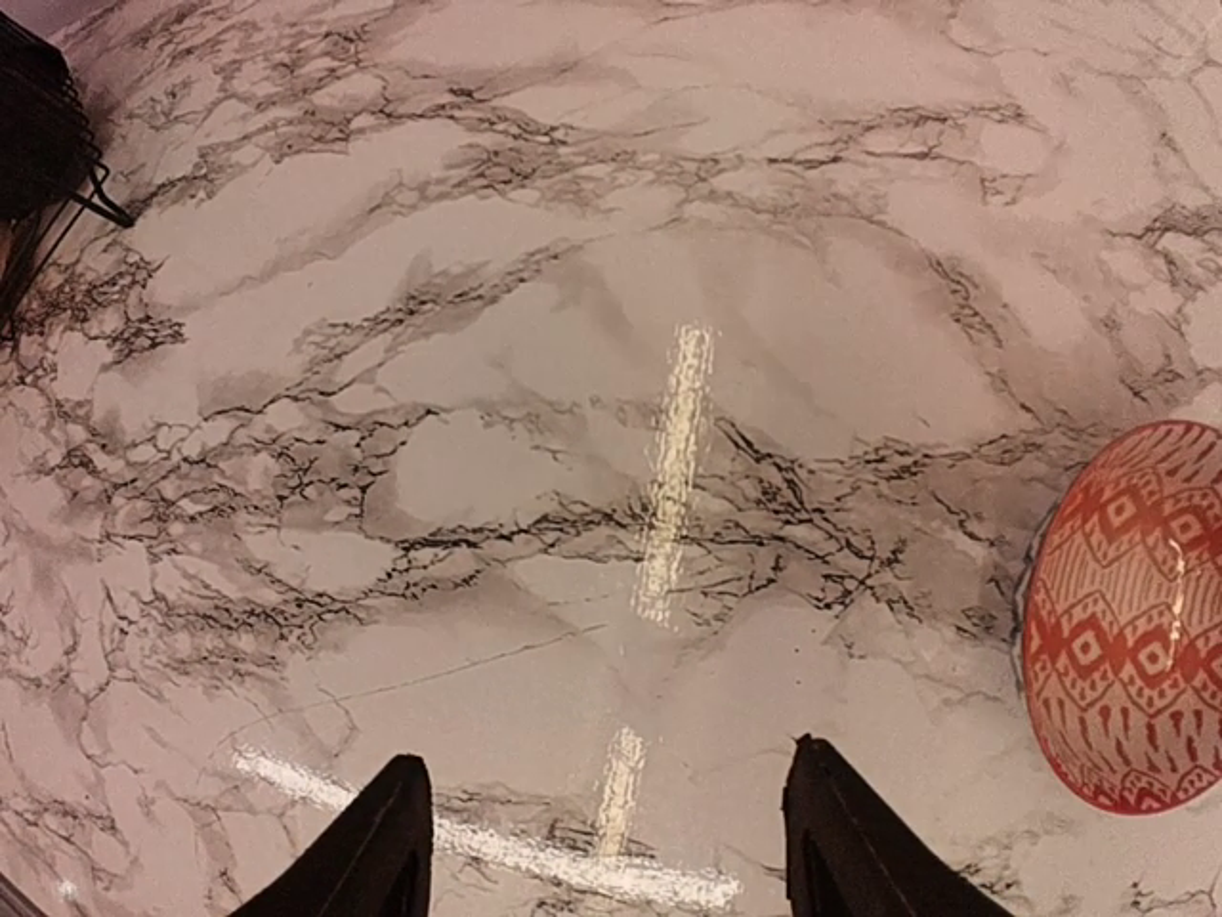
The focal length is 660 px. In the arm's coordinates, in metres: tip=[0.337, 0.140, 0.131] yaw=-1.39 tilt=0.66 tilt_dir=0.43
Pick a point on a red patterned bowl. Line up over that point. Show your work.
Red patterned bowl: pixel (1137, 619)
Spot straight below the gripper: (668, 672)
Offset right in the image ≈ 0.110 m
Offset up in the image ≈ 0.017 m
Image right, in the arm's axes = (cos(yaw), sin(yaw)) = (cos(-1.39), sin(-1.39)) = (0.180, -0.984)
Image up, in the arm's axes = (-sin(yaw), cos(yaw)) = (0.984, 0.180)
Move = offset right × image right + offset up × image up = 0.110 × (0.180, -0.984) + 0.017 × (0.984, 0.180) = (0.037, -0.105) m
New position = tip + move = (0.337, 0.140) + (0.037, -0.105) = (0.374, 0.035) m
Length of the move = √(0.037² + (-0.105)²) = 0.111 m
Lined up to begin with (within 0.02 m)? 0.111 ≥ 0.02, so no
